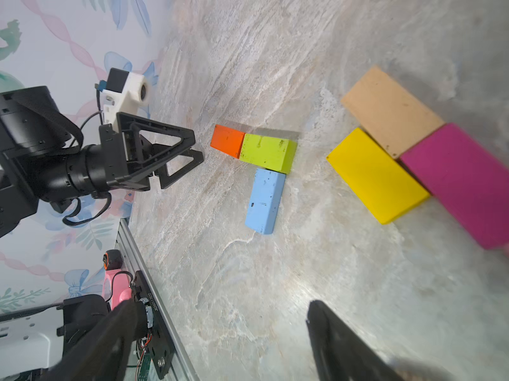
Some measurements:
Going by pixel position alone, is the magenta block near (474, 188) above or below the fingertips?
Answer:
above
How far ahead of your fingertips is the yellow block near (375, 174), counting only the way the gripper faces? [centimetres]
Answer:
7.4 cm
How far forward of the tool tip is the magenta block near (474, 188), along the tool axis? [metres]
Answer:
0.040 m
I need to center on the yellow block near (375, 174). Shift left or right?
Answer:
right
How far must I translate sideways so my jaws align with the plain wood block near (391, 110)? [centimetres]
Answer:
right: 11.1 cm
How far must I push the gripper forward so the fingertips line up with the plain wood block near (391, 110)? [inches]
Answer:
3.5 in
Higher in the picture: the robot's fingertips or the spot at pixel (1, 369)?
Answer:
the robot's fingertips
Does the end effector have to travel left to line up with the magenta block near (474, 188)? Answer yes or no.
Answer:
no
